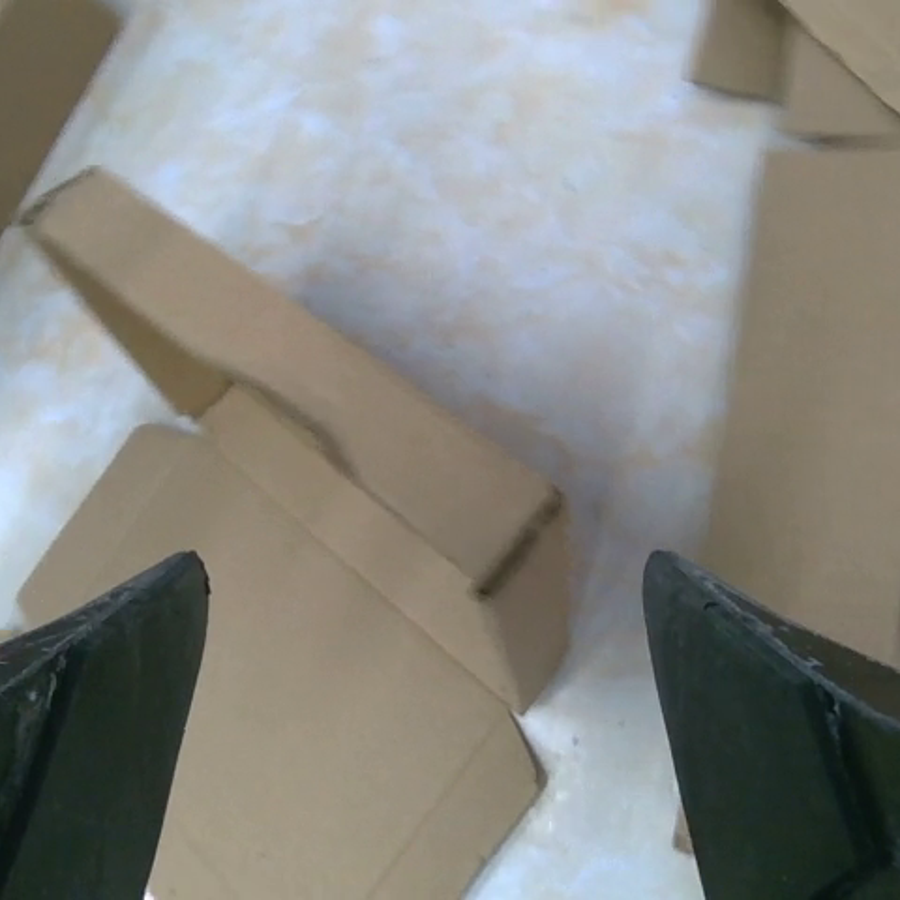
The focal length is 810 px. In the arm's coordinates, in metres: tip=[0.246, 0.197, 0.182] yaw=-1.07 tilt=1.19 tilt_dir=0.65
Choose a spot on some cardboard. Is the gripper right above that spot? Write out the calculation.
Cardboard: at (355, 788)
Where the gripper would land: (495, 596)
Gap right in the image ~ -0.096 m
Gap up in the image ~ -0.056 m
Image right, in the arm's axes = (cos(yaw), sin(yaw)) = (cos(-1.07), sin(-1.07)) = (0.480, -0.877)
Image up, in the arm's axes = (-sin(yaw), cos(yaw)) = (0.877, 0.480)
Move = gap right * image right + gap up * image up = -0.096 * (0.480, -0.877) + (-0.056) * (0.877, 0.480) = (-0.095, 0.057) m
Target = tip + move = (0.246, 0.197) + (-0.095, 0.057) = (0.151, 0.254) m
Distance to move = sqrt((-0.095)**2 + 0.057**2) = 0.111 m
Lined up (within 0.02 m)? 0.111 >= 0.02, so no
